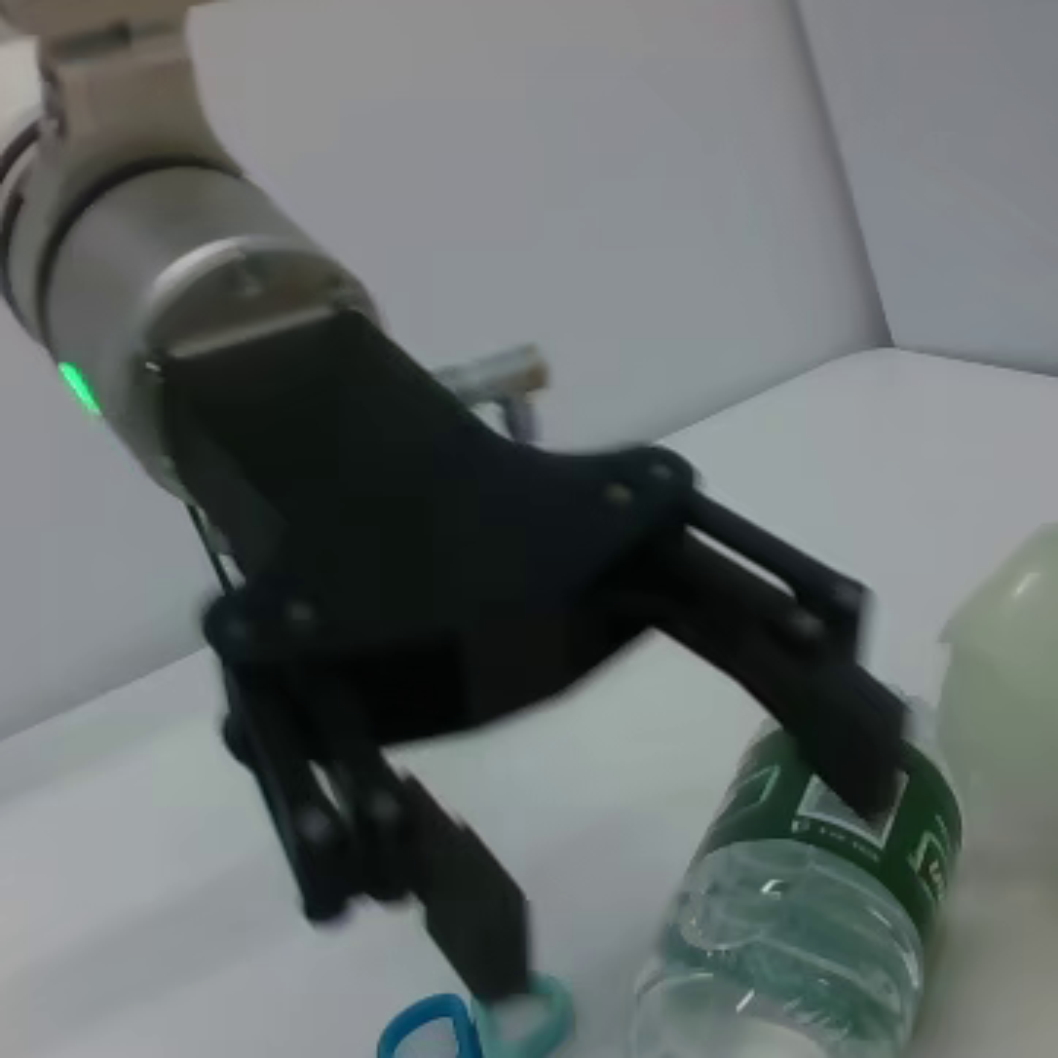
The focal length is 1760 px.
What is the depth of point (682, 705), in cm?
60.8
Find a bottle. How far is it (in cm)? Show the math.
Location: (781, 974)
Opposite edges: (652, 957), (901, 1050)
Size in pixels = √((901 − 652)² + (1050 − 957)²) = 266 px
Actual size ≈ 5.6 cm
Depth = focal length × actual size ÷ size in pixels = 1760 × 5.6 ÷ 266 = 37.1 cm
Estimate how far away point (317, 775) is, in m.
0.288
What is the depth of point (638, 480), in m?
0.311
